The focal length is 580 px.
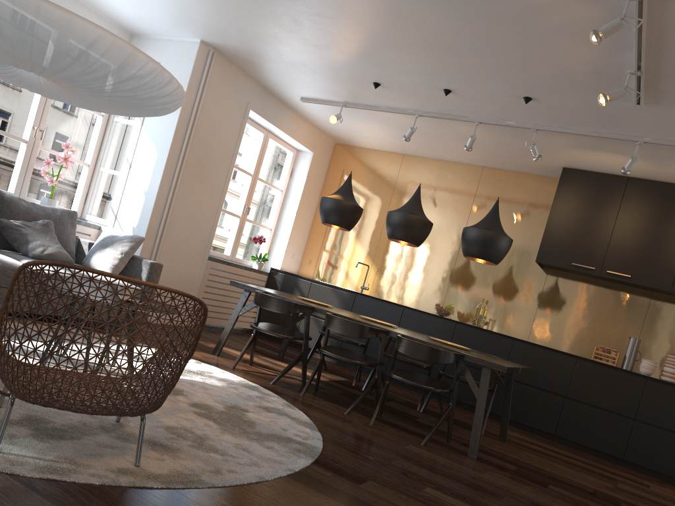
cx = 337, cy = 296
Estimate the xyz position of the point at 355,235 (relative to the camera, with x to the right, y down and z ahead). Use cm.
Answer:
(24, -82, 778)

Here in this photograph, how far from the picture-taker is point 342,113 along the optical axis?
261 inches

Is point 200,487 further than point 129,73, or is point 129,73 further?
point 129,73

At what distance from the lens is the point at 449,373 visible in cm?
533

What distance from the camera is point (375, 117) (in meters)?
6.41

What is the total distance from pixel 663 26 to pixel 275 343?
16.8 ft

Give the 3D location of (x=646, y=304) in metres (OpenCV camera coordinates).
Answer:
(3.26, 0.08, 6.14)

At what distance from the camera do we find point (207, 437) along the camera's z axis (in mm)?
2826

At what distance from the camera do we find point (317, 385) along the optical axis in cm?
481

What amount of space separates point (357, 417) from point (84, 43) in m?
2.95

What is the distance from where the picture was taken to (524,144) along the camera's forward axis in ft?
19.3

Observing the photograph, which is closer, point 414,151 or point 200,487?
point 200,487

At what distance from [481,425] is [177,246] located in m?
3.58

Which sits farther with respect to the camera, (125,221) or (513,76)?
(125,221)

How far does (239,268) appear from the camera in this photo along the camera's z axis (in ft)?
22.9

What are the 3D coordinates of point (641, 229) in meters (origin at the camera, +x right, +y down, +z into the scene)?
(3.03, -0.67, 5.82)

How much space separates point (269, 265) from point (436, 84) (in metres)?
3.57

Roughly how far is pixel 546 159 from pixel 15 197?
5076mm

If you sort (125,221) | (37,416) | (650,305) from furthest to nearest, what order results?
(650,305)
(125,221)
(37,416)

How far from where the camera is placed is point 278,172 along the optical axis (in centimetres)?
5425

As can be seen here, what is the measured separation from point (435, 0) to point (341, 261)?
442 centimetres

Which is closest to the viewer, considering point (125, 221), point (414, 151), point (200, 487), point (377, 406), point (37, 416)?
point (200, 487)

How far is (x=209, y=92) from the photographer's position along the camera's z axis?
5.84 metres
